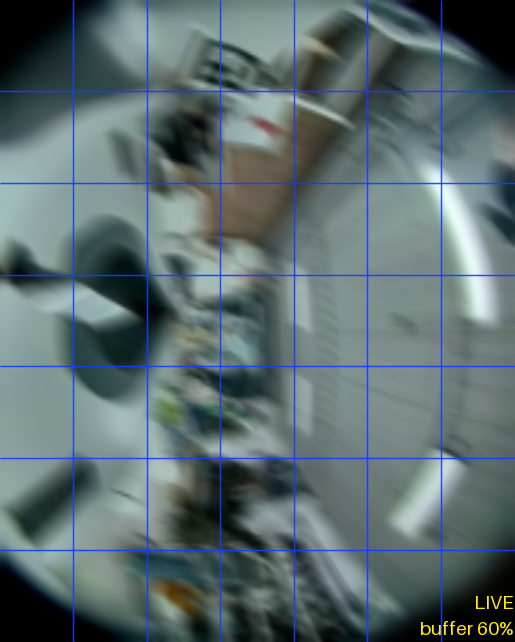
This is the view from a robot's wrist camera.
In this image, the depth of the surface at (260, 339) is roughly 4.51 metres.
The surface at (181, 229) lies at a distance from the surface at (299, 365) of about 3.57 metres.
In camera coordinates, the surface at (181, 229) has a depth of 1.53 metres.
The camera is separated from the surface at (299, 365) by 3.51 metres.
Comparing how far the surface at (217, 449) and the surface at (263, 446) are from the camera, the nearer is the surface at (217, 449).
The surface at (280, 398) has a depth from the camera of 4.14 metres.
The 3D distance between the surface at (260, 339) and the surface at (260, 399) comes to 1.87 metres.
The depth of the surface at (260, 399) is 4.36 metres.
